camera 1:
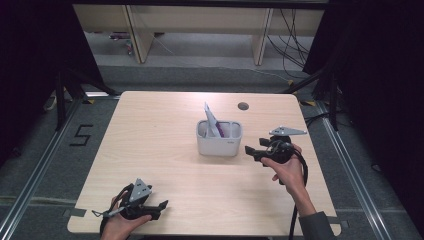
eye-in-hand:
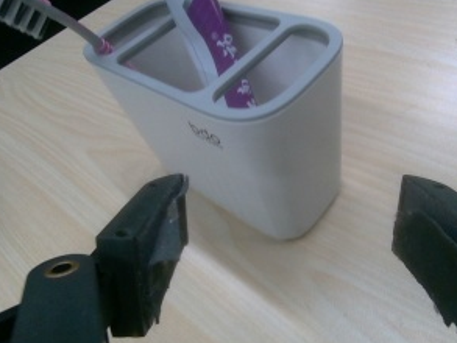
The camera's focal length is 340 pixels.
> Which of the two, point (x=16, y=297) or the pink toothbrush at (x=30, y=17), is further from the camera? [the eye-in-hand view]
point (x=16, y=297)
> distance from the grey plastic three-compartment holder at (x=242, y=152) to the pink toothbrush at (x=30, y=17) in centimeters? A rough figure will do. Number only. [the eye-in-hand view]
12
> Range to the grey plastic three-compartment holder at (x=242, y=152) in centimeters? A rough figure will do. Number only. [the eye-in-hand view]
15
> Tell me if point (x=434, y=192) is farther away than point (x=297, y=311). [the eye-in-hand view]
No.
